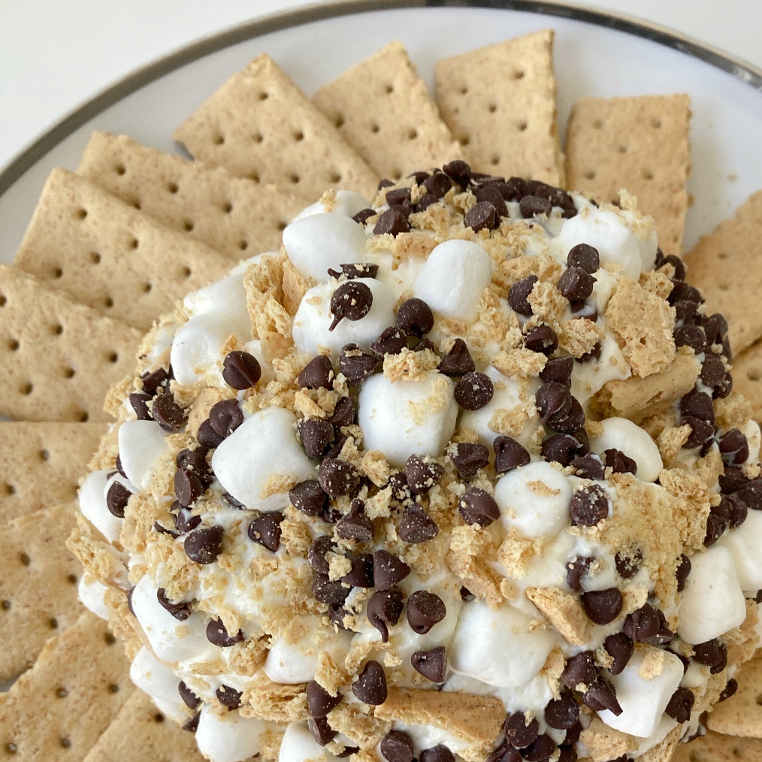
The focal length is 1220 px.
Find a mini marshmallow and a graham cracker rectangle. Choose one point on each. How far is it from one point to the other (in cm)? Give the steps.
Mini marshmallow: pixel (262, 459), depth ≈ 19.8 cm
Graham cracker rectangle: pixel (111, 253), depth ≈ 27.0 cm
Difference across the image ≈ 5.9 cm
Depth difference = 27.0 - 19.8 = 7.2 cm
Distance = sqrt(difference across the image^2 + depth difference^2) = sqrt(5.9^2 + 7.2^2) = 9.3 cm
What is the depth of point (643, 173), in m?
0.280
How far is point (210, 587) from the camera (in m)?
0.201
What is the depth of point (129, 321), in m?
0.273
